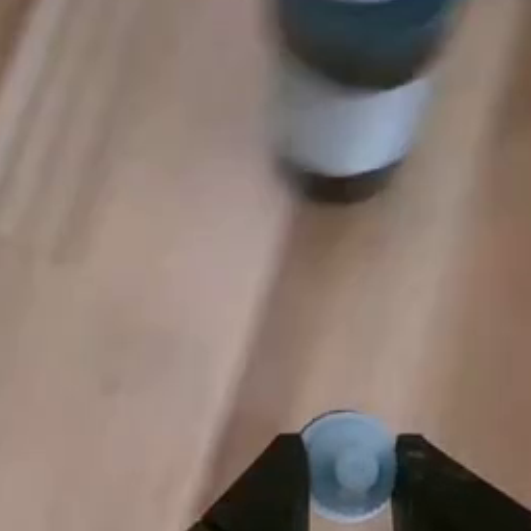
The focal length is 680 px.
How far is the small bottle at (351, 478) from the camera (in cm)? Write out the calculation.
Physical span ≈ 1.7 cm
Edges: (345, 412), (356, 522)
Span in pixels = √((356 − 345)² + (522 − 412)²) = 111 px
Depth = focal length × physical span ÷ span in pixels = 680 × 1.7 ÷ 111 = 10.4 cm
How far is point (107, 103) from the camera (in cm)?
18.6
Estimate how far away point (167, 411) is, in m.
0.17
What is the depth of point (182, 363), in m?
0.17
